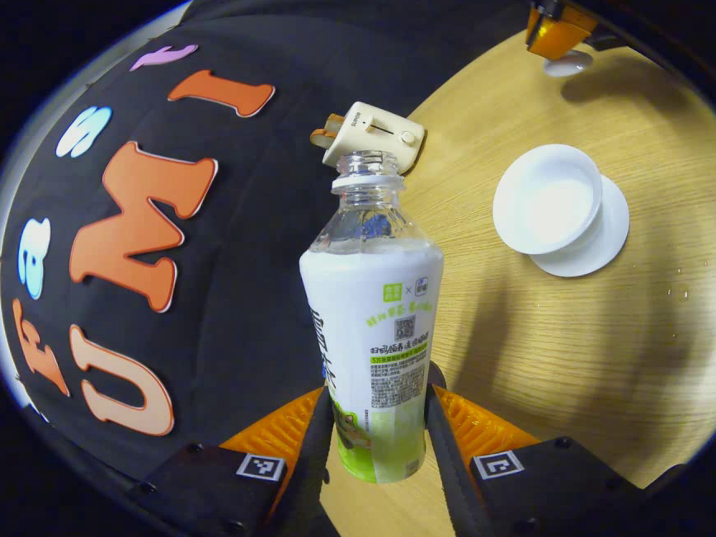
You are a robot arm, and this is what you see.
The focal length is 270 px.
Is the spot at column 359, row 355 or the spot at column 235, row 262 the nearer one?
the spot at column 359, row 355
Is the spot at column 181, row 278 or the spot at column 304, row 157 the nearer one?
the spot at column 181, row 278
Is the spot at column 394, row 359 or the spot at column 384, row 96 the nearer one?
the spot at column 394, row 359
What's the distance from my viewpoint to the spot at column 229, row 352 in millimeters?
around 518 mm
